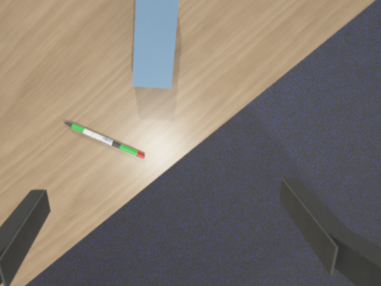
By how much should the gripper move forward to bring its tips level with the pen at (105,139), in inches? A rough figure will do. 13
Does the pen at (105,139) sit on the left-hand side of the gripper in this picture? yes
